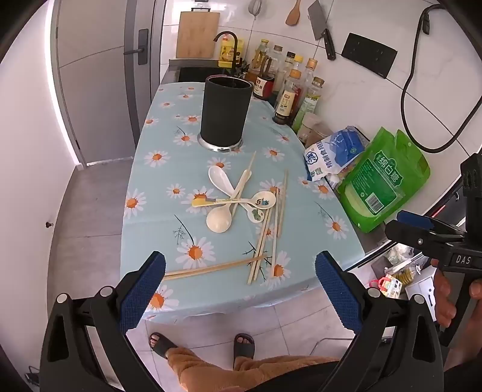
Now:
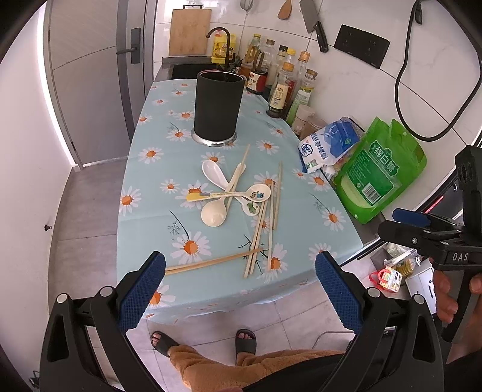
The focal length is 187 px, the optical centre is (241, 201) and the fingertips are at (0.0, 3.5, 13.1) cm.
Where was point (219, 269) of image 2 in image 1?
[223, 275]
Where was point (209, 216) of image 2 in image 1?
[215, 222]
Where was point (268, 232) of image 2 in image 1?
[272, 239]
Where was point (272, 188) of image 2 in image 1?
[277, 196]
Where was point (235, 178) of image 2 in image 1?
[241, 185]
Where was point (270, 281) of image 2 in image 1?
[273, 288]
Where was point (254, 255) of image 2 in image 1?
[258, 262]
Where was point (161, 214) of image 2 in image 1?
[166, 218]
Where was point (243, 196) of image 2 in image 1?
[248, 203]
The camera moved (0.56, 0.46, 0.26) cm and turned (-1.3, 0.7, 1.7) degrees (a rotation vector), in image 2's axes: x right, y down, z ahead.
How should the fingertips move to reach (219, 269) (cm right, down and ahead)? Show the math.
Same point in image 1: (223, 275)
Lens distortion: small
With the camera's turn undone = (223, 275) rotated by (1.3, -0.7, -1.7) degrees = (223, 271)
Shift in x = 223 - 219 = 4 px, too small to triangulate
Depth by eye ≈ 26.8 cm
Right of the camera ≈ -3.4 cm
Down from the camera ≈ 10.3 cm
Offset = (right, down, depth) - fingertips = (-3.4, 10.3, 26.8) - (0.0, 3.5, 13.1) = (-3.4, 6.8, 13.7) cm
Would closing now pinch that exact spot? no
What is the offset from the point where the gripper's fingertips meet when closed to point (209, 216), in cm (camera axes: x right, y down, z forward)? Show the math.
Same point in image 1: (215, 222)
Lens distortion: small
With the camera's turn undone = (215, 222) rotated by (1.3, -0.7, -1.7) degrees = (213, 219)
Shift in x = 213 - 209 = 4 px, too small to triangulate
Depth by eye ≈ 30.8 cm
Right of the camera = (x - centre x) · depth / focal length = (209 - 241) · 30.8 / 187 = -5.3 cm
Down from the camera = (y - centre y) · depth / focal length = (216 - 201) · 30.8 / 187 = 2.5 cm
Offset = (right, down, depth) - fingertips = (-5.3, 2.5, 30.8) - (0.0, 3.5, 13.1) = (-5.3, -1.0, 17.7) cm
Would closing now pinch that exact spot? no
